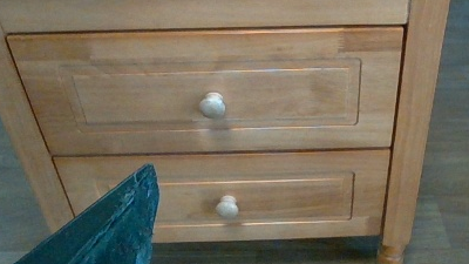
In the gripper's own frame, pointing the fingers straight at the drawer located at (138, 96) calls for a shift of 17 centimetres left and 18 centimetres down.
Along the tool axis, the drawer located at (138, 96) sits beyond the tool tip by 31 centimetres.
